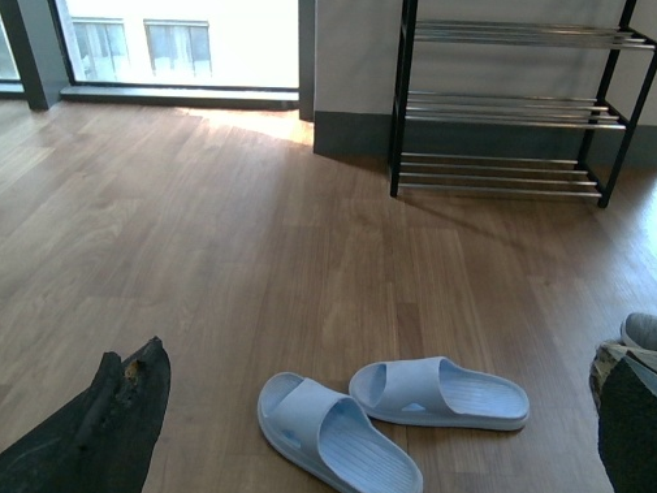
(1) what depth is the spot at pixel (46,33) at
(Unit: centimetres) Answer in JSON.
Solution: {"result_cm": 167.1}
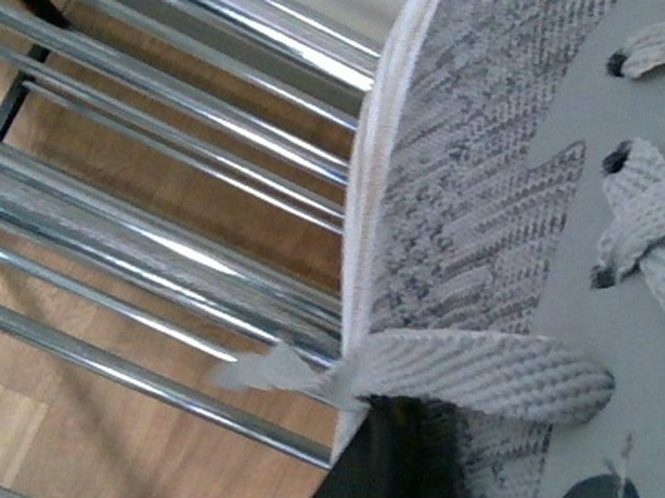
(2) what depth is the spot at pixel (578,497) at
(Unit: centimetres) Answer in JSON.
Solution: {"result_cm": 6.7}
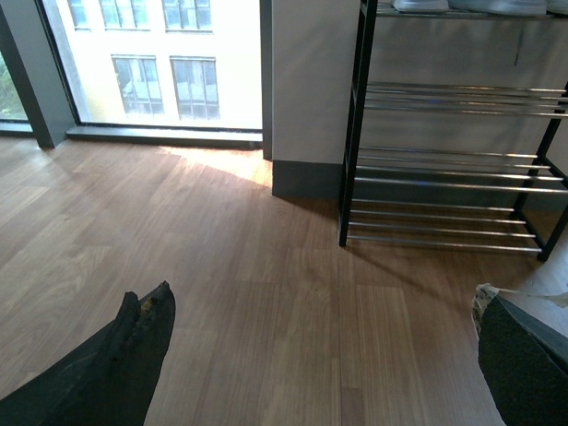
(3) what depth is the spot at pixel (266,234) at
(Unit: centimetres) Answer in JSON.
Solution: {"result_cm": 95.9}
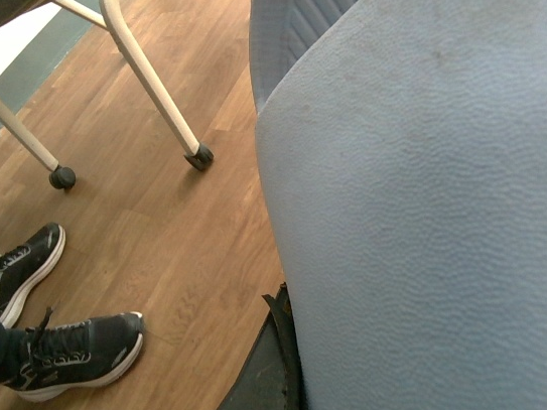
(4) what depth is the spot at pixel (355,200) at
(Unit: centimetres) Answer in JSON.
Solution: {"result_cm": 6.2}
